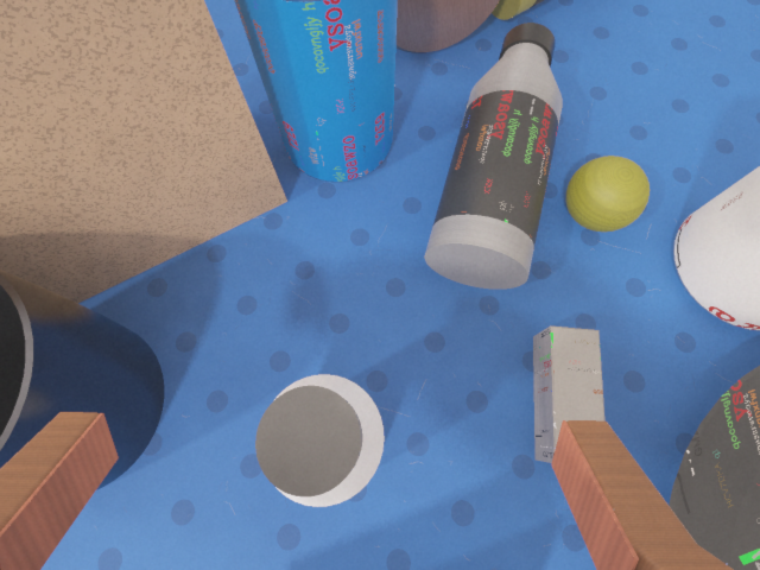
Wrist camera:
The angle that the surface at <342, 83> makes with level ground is 90 degrees.
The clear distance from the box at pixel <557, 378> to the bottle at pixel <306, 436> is 73 mm.
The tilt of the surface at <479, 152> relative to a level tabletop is 32 degrees.
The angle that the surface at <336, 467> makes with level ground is 0 degrees.
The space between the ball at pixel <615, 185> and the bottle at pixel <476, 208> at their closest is 14 mm.
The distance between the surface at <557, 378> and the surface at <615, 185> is 99 mm.
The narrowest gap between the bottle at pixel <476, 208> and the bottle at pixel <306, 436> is 73 mm.
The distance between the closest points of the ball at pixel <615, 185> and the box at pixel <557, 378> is 58 mm.
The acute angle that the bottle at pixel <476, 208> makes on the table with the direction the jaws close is 74 degrees.
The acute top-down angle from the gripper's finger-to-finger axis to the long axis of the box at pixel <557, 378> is 85 degrees.
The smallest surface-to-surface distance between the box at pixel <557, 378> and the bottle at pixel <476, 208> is 24 mm.
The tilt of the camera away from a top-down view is 18 degrees.
